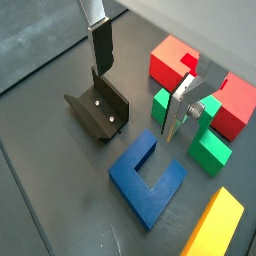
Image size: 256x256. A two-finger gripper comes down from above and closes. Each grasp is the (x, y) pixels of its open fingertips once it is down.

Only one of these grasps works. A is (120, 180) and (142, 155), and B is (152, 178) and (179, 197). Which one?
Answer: B

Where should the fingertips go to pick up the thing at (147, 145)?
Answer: [[122, 208], [145, 179]]

